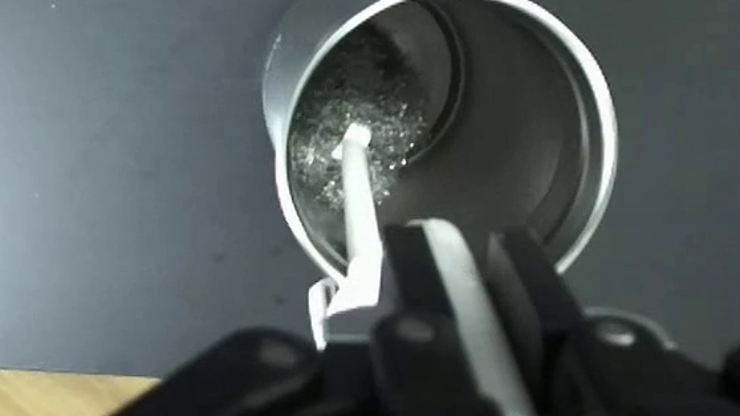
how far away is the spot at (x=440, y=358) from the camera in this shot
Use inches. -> Roughly 4.8 in.
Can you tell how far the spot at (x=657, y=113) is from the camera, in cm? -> Roughly 48.9 cm.
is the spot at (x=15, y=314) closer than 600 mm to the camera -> Yep.
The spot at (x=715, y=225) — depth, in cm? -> Roughly 51.1 cm.
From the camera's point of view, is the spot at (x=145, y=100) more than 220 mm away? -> Yep.
